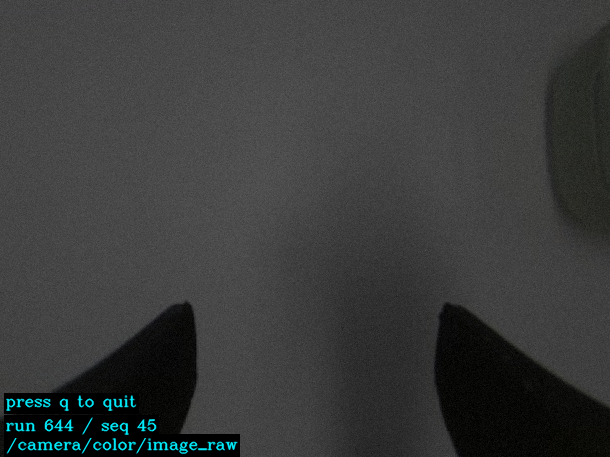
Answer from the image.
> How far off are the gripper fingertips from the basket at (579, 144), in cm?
Around 28.6 cm.
